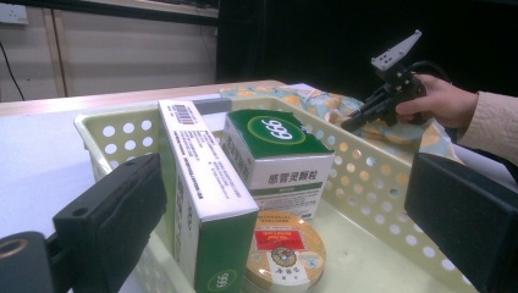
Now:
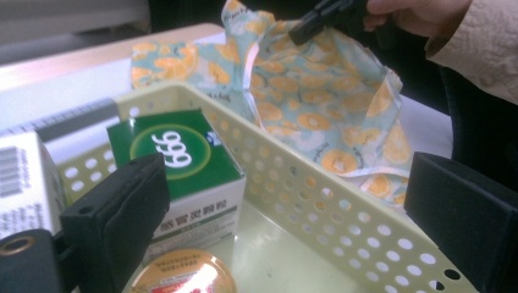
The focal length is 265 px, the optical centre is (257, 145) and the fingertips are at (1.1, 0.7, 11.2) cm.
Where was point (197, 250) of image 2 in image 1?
[288, 214]
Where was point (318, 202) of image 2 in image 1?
[392, 188]
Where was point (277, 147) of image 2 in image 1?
[355, 140]
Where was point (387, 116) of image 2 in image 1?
[440, 148]
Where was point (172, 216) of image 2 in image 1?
[278, 171]
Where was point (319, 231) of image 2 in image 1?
[392, 220]
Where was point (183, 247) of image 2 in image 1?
[276, 210]
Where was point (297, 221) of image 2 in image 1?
[369, 212]
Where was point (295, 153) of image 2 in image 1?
[371, 144]
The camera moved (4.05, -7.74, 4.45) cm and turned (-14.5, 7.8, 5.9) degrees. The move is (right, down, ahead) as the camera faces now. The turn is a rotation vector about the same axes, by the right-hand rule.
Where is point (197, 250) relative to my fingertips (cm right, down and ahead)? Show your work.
In image 1: (288, 214)
Lens distortion: small
Without the rotation = (288, 214) rotated by (14.5, -7.8, -5.9) degrees = (255, 144)
Parallax in y = 144 - 250 = -106 px
Pixels from centre = 144 - 145 = -1 px
Depth = (focal length × move down - pixels from centre × move ahead) / parallax = (265 × (-7.74) - (-1) × 4.45) / (-106) = (-2051.1 - (-4.45)) / (-106) = -2046.65 / (-106) = 19.3 cm
Right of the camera = (x - centre x) × depth / focal length = (197 - 257) × 19.3 / 265 = -4.4 cm
Down from the camera = (y - centre y) × depth / focal length = (250 - 145) × 19.3 / 265 = 7.6 cm
From the fingertips = (right, down, depth) - fingertips = (-4.4, 7.6, 19.3) - (1.1, 0.7, 11.2) = (-5.5, 6.9, 8.1) cm
Is that point where the fingertips would close? no
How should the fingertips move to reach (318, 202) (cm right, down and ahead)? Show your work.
In image 1: (392, 188)
Lens distortion: small
Without the rotation = (392, 188) rotated by (14.5, -7.8, -5.9) degrees = (349, 109)
Parallax in y = 109 - 202 = -93 px
Pixels from centre = 109 - 145 = -36 px
Depth = (focal length × move down - pixels from centre × move ahead) / parallax = (265 × (-7.74) - (-36) × 4.45) / (-93) = (-2051.1 - (-160.2)) / (-93) = -1890.9 / (-93) = 20.3 cm
Right of the camera = (x - centre x) × depth / focal length = (318 - 257) × 20.3 / 265 = 4.7 cm
Down from the camera = (y - centre y) × depth / focal length = (202 - 145) × 20.3 / 265 = 4.4 cm
From the fingertips = (right, down, depth) - fingertips = (4.7, 4.4, 20.3) - (1.1, 0.7, 11.2) = (3.6, 3.7, 9.1) cm
Is that point where the fingertips would close? no
